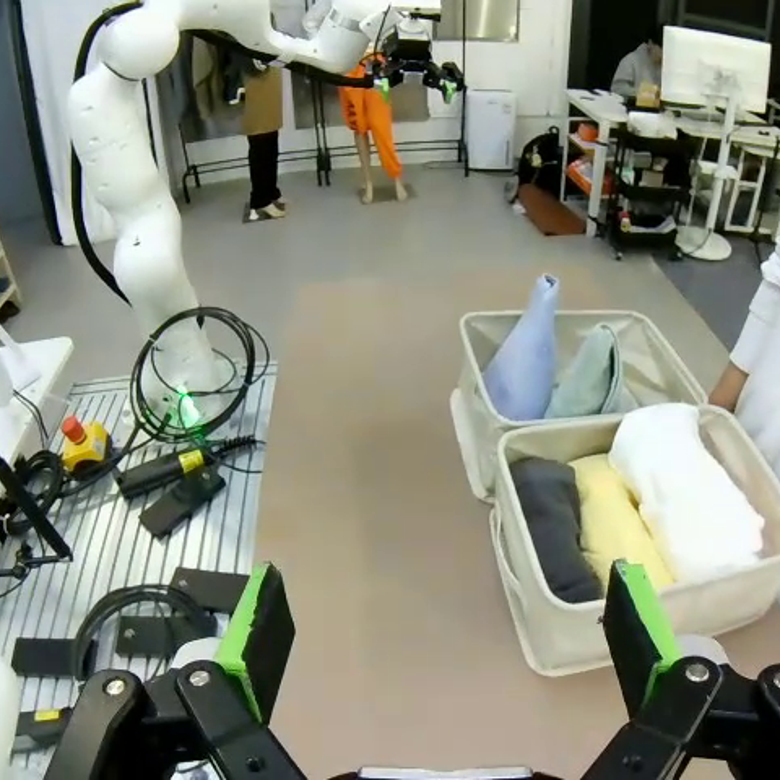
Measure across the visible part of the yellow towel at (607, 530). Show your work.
True size ≈ 6.9 cm
Edge pixels: (580, 544), (640, 514)
Size in pixels = √((640 - 580)² + (544 - 514)²) = 67 px
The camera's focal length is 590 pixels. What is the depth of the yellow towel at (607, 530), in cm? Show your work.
Distance from the camera = focal length × true size / size in pixels = 590 × 6.9 / 67 = 60.8 cm
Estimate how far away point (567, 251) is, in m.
3.15
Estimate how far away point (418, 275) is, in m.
1.13
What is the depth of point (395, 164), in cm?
360.8
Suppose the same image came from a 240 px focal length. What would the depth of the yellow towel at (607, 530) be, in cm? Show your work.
Distance from the camera = focal length × true size / size in pixels = 240 × 6.9 / 67 = 24.7 cm
